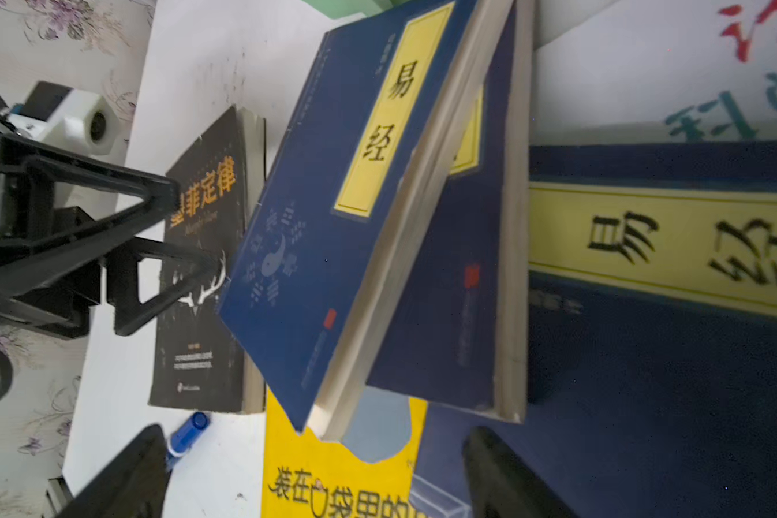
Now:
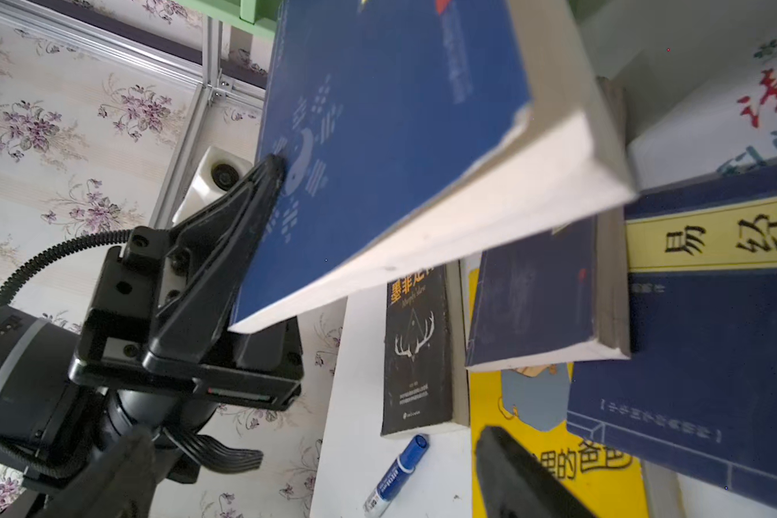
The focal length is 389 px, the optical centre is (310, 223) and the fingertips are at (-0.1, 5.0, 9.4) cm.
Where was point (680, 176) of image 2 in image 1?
[605, 120]
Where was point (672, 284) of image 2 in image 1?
[594, 305]
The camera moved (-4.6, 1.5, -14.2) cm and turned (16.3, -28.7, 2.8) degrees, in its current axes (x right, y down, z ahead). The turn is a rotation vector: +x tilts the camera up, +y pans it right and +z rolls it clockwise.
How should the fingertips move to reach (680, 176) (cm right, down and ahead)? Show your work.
Same point in image 1: (605, 120)
Lens distortion: small
With the camera's turn undone = (605, 120) rotated by (-16.3, 28.7, -2.8) degrees = (1111, 164)
Disparity in x = 1111 − 680 = 431 px
Pixels from centre = 1111 − 310 = 801 px
Depth = (focal length × move right − pixels from centre × move ahead) ÷ disparity = (389 × (-4.6) − 801 × (-14.2)) ÷ 431 = (-1789.4 − (-11374.2)) ÷ 431 = 9584.8 ÷ 431 = 22.2 cm
Right of the camera ≈ 21.1 cm
Down from the camera ≈ -2.5 cm
From the fingertips = (right, down, depth) − fingertips = (21.1, -2.5, 22.2) − (-0.1, 5.0, 9.4) = (21.2, -7.5, 12.8) cm
Between the fingers? no
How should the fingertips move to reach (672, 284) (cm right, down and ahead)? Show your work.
Same point in image 1: (594, 305)
Lens distortion: small
With the camera's turn undone = (594, 305) rotated by (-16.3, 28.7, -2.8) degrees = (1299, 555)
Disparity in x = 1299 − 672 = 627 px
Pixels from centre = 1299 − 310 = 989 px
Depth = (focal length × move right − pixels from centre × move ahead) ÷ disparity = (389 × (-4.6) − 989 × (-14.2)) ÷ 627 = (-1789.4 − (-14043.8)) ÷ 627 = 12254.4 ÷ 627 = 19.5 cm
Right of the camera ≈ 18.2 cm
Down from the camera ≈ 2.9 cm
From the fingertips = (right, down, depth) − fingertips = (18.2, 2.9, 19.5) − (-0.1, 5.0, 9.4) = (18.3, -2.1, 10.1) cm
Between the fingers? no
